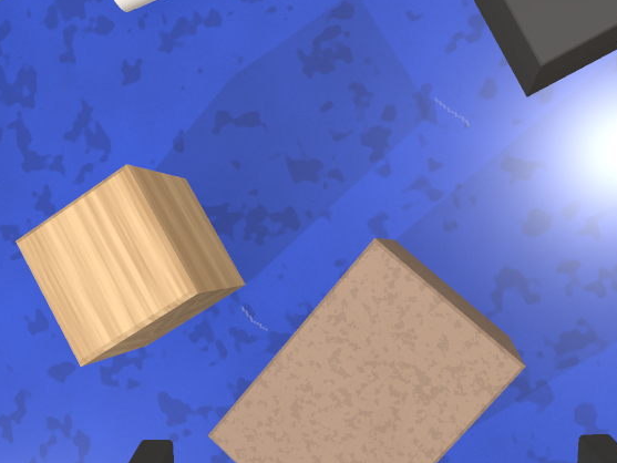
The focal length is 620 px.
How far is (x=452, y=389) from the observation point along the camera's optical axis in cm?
13.9

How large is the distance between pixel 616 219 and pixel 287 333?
10.2cm

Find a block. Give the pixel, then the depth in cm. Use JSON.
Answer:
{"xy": [565, 20], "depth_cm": 14.9}

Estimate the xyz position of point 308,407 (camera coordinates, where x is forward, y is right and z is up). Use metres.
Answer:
(0.146, 0.000, -0.041)

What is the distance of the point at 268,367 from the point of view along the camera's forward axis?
14.9 cm

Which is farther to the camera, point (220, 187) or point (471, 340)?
point (220, 187)

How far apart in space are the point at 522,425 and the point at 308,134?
0.355 feet

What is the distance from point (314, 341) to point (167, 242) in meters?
0.049

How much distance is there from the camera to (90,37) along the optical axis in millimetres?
216

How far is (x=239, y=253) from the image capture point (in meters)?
0.201

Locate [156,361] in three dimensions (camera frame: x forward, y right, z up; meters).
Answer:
(0.207, -0.051, -0.043)

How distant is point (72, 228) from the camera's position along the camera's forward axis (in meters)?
0.170

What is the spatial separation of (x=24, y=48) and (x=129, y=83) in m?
0.043

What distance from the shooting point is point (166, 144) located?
0.208 meters

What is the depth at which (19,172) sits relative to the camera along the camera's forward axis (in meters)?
0.221

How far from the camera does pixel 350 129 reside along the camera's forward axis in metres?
0.194

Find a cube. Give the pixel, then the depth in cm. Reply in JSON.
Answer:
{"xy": [129, 263], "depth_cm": 16.6}

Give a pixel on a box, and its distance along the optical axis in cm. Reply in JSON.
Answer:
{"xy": [369, 388], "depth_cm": 14.3}

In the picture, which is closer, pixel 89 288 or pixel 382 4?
pixel 89 288
